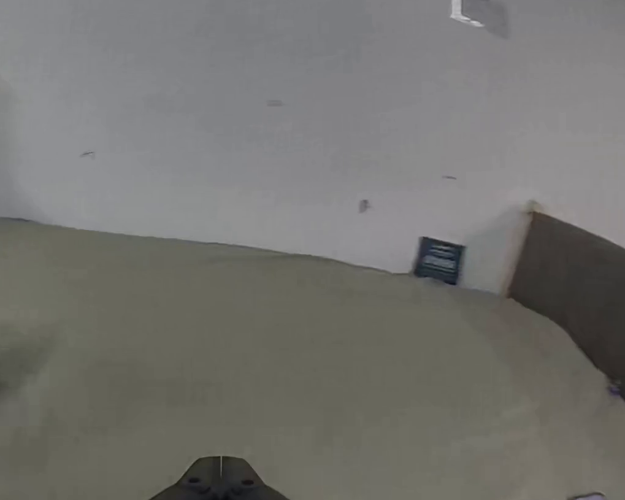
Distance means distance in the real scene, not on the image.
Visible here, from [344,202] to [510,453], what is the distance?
882mm

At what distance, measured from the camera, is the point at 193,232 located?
44.91 inches

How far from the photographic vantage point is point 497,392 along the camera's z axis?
0.53m

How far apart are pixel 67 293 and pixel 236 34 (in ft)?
3.05

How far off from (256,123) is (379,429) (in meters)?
0.95

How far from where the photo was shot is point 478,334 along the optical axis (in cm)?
74.3

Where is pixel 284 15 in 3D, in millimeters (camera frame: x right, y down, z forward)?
(-43, -761, 982)

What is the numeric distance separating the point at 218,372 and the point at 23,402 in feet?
0.87

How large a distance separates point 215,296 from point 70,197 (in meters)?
0.85

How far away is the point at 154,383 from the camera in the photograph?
1.279 feet

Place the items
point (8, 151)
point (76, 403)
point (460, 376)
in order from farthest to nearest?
point (8, 151)
point (460, 376)
point (76, 403)

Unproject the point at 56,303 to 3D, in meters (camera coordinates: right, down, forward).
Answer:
(-0.464, 0.085, 0.512)

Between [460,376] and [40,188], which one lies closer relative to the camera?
[460,376]

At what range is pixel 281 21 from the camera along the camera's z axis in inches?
38.86

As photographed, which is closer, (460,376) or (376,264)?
(460,376)

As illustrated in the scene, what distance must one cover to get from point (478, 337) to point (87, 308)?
2.659 feet

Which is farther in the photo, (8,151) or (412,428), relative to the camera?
(8,151)

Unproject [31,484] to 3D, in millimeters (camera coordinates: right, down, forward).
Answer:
(-254, 216, 196)

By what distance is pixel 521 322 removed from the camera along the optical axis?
2.824 ft

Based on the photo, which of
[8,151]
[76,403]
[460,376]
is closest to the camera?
[76,403]

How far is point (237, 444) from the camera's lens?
0.33 m

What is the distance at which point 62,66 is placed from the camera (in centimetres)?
95.1

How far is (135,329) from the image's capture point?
0.50 m
